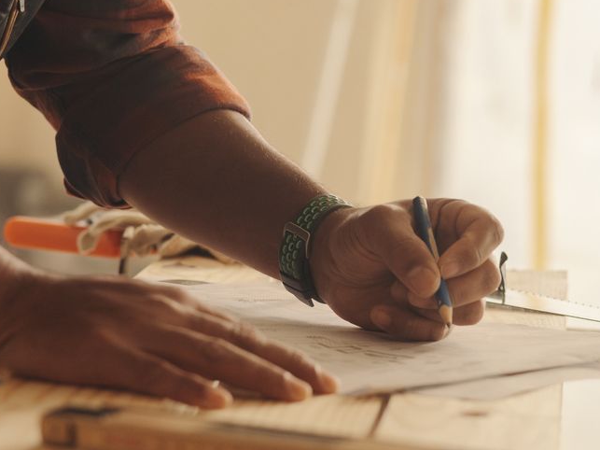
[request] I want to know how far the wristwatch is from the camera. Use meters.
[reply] 1.137 meters
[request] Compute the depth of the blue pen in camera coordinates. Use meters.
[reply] 1.080 meters
